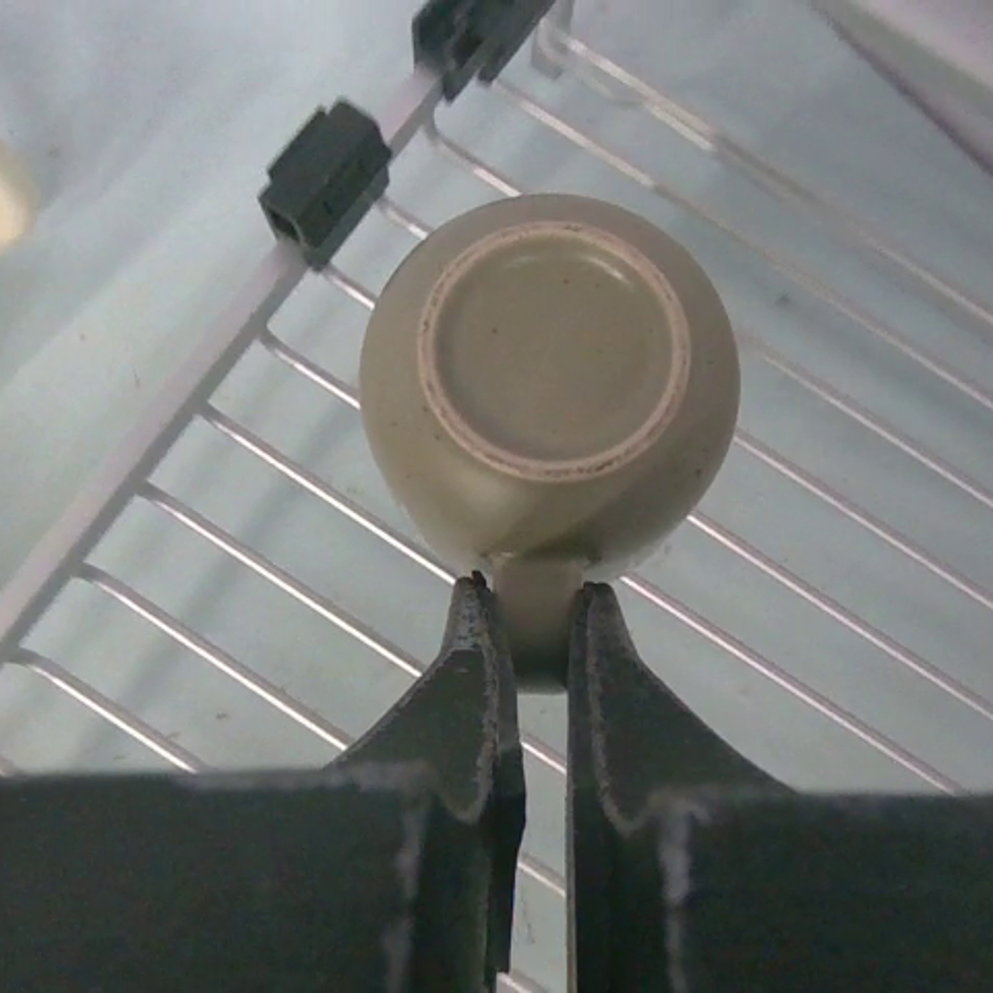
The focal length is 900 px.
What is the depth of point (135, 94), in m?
0.28
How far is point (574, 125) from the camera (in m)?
0.29
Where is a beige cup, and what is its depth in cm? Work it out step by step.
Location: (551, 385)
Edges: (415, 527), (677, 245)
Size in pixels = sqrt((677 - 415)**2 + (527 - 245)**2) = 385 px
Actual size ~ 6.0 cm
Depth = focal length * actual size / size in pixels = 900 * 6.0 / 385 = 14.0 cm
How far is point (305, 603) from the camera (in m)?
0.26
